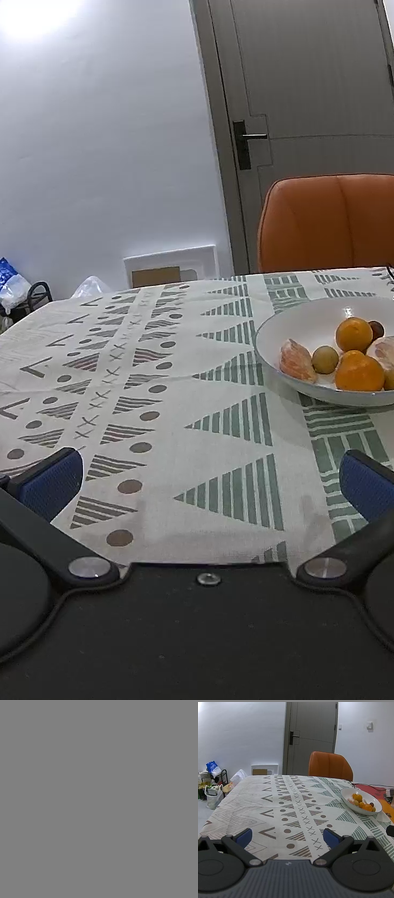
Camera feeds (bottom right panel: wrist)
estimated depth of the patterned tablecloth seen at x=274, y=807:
14.4 inches
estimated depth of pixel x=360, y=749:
44.9 inches
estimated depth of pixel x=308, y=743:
65.4 inches
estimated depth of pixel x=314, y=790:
19.7 inches
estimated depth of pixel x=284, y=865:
2.2 inches
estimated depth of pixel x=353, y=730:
46.0 inches
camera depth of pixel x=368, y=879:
1.5 inches
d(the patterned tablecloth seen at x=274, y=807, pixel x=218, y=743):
72.8 inches
